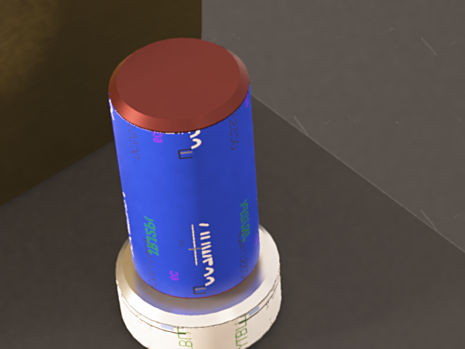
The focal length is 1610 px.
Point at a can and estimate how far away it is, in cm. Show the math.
Position in the image: (187, 166)
Edges: (174, 39), (198, 298)
Span in the image = √((198 − 174)² + (298 − 39)²) = 260 px
Real span ≈ 13.2 cm
Depth = focal length × real span / span in the image = 1610 × 13.2 / 260 = 81.7 cm
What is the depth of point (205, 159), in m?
0.75
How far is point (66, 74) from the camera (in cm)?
88.4
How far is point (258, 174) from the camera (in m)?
0.93
